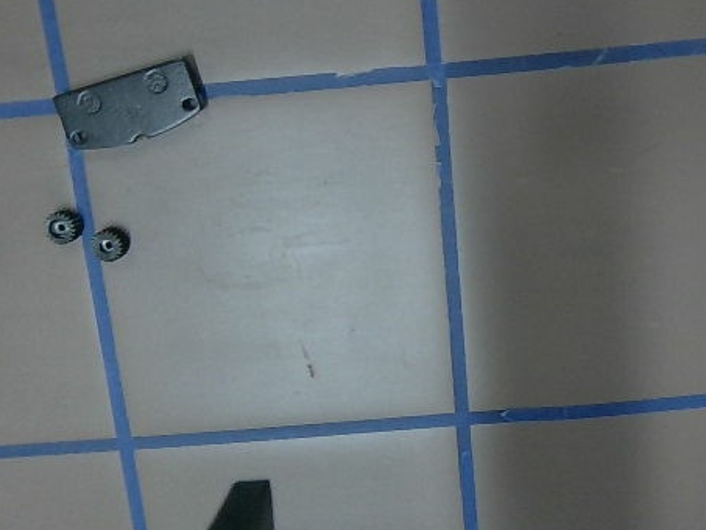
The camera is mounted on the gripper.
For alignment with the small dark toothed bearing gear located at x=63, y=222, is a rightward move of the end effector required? No.
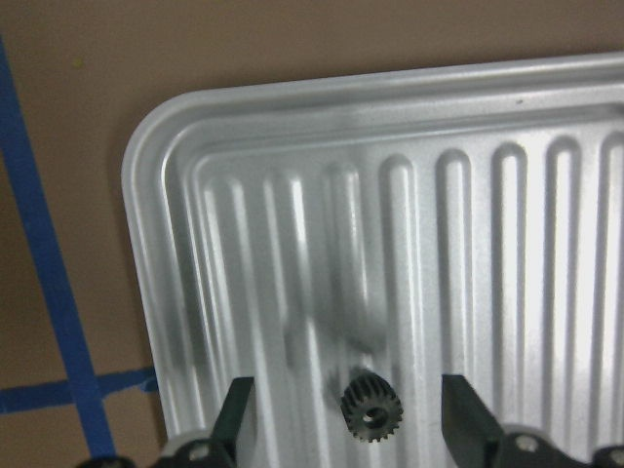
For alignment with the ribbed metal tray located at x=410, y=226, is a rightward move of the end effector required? Yes.
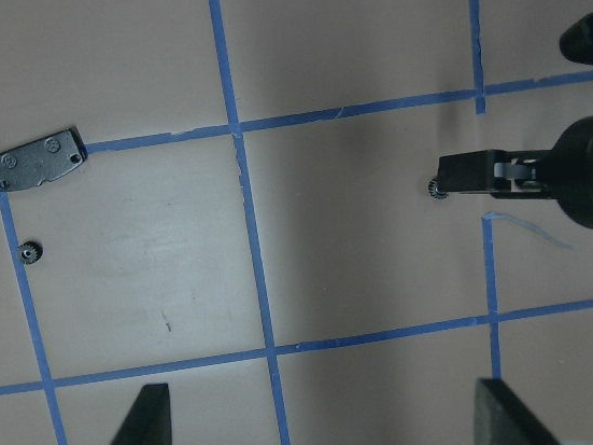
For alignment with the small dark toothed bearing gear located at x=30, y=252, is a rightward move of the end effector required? No.
